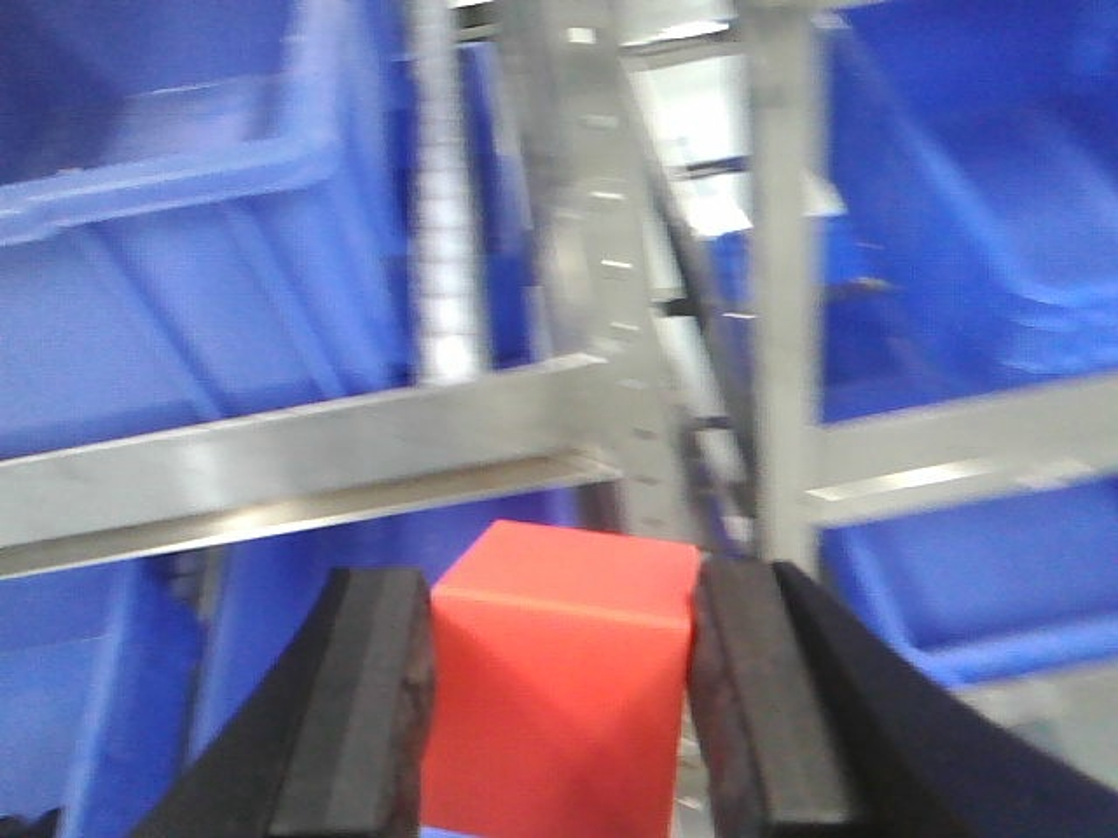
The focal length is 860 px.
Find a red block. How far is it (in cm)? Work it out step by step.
Pixel: (561, 624)
Opposite edges: (439, 673), (682, 699)
Size in pixels = sqrt((682 - 439)**2 + (699 - 673)**2) = 244 px
True size ~ 3.0 cm
Depth = focal length * true size / size in pixels = 860 * 3.0 / 244 = 10.6 cm
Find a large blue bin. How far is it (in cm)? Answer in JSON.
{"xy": [107, 725], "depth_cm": 78.5}
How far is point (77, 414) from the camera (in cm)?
49.3
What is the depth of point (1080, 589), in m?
0.952
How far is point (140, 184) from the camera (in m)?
0.382
